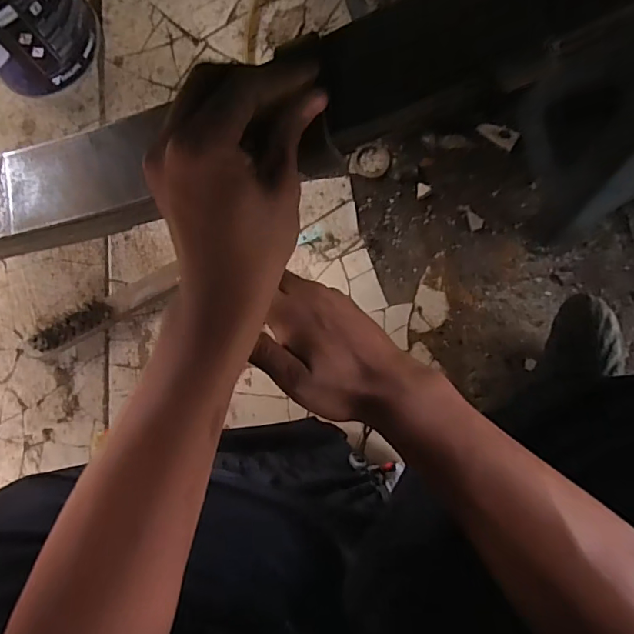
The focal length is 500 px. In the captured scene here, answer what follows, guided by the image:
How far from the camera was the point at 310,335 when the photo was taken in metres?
0.34

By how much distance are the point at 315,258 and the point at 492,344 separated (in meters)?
0.21

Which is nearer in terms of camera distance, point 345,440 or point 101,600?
point 101,600

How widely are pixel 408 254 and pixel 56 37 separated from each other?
0.46m

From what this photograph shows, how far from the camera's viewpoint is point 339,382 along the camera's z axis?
0.33 m

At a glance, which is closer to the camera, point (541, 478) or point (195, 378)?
point (195, 378)

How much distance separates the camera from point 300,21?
0.59m

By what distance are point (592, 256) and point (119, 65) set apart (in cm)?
58.3

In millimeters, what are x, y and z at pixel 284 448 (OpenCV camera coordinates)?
(-31, 120, 457)

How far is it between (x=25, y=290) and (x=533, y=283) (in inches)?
22.78

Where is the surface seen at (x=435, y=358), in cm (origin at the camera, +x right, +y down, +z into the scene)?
(12.5, 4.5, 55.7)

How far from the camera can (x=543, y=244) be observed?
567 millimetres

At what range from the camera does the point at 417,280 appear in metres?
0.57

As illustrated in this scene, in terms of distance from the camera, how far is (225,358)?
263 mm

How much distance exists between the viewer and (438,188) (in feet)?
1.92

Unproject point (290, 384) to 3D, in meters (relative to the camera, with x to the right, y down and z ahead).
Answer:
(-0.018, 0.044, 0.330)

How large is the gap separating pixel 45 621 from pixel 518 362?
0.48 meters

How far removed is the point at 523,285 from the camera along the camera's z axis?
0.57 metres

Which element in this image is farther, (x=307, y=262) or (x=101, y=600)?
(x=307, y=262)

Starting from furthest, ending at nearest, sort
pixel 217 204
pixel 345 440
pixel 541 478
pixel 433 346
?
pixel 433 346 > pixel 345 440 > pixel 541 478 > pixel 217 204

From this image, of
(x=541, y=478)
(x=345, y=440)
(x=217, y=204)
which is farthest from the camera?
(x=345, y=440)

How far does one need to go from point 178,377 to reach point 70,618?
4.92 inches

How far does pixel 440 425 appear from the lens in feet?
1.08
